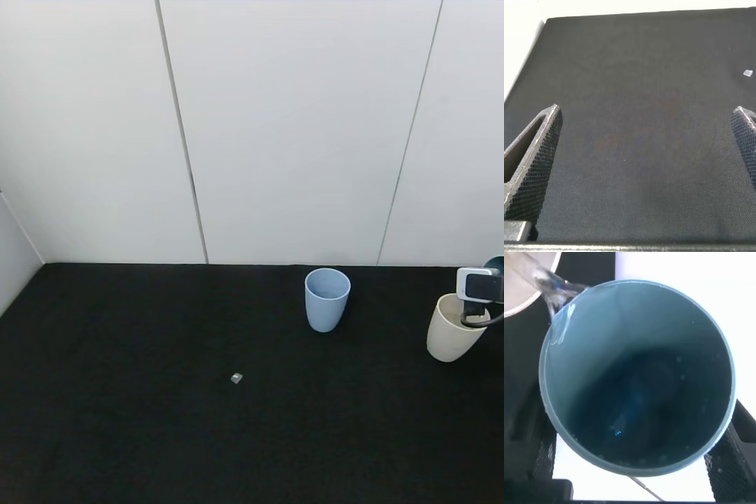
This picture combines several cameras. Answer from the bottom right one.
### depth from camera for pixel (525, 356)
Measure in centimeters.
Around 29 cm.

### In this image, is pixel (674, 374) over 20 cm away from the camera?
No.

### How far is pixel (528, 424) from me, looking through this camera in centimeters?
Around 8 cm.

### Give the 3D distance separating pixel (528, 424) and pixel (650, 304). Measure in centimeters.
Around 7 cm.

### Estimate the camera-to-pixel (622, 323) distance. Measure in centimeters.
Around 10 cm.

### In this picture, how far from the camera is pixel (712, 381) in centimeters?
Around 9 cm.

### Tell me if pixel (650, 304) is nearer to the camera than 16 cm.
Yes.

